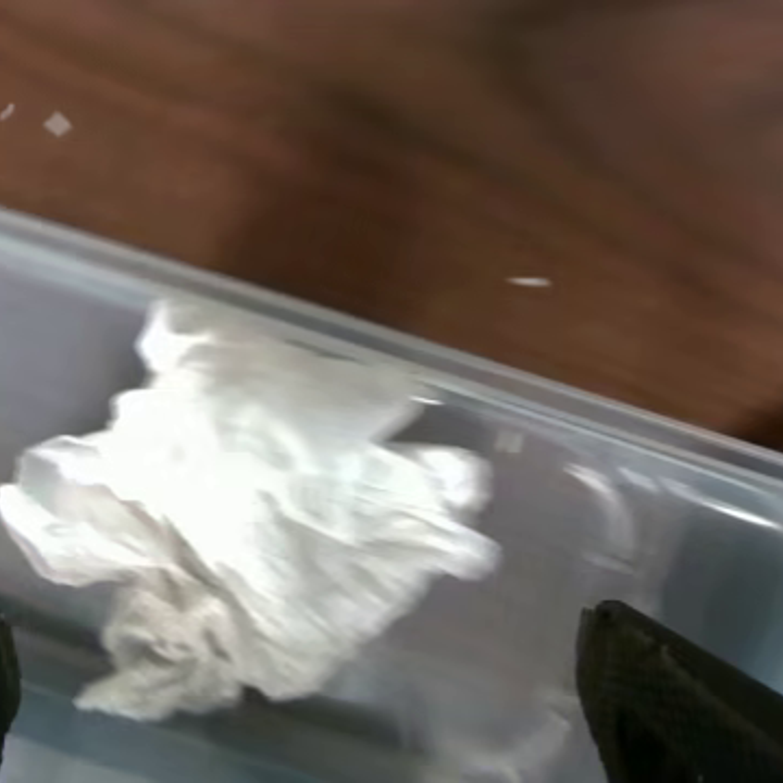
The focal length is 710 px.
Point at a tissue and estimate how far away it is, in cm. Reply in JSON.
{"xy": [272, 529], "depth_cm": 20.1}
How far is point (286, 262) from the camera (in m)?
0.232
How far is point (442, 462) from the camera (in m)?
0.203
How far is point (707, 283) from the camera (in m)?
0.224
